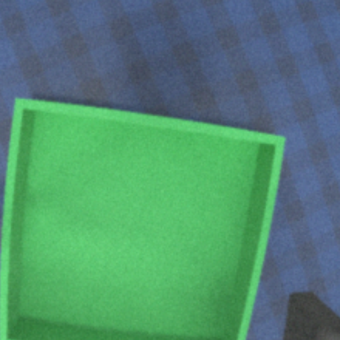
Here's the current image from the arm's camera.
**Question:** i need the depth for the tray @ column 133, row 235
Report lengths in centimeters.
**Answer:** 21.3 cm

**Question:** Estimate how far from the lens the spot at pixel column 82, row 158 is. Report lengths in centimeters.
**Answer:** 20.6 cm

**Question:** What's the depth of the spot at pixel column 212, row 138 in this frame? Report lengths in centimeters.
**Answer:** 21.2 cm

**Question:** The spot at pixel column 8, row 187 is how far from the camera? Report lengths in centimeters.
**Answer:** 17.8 cm

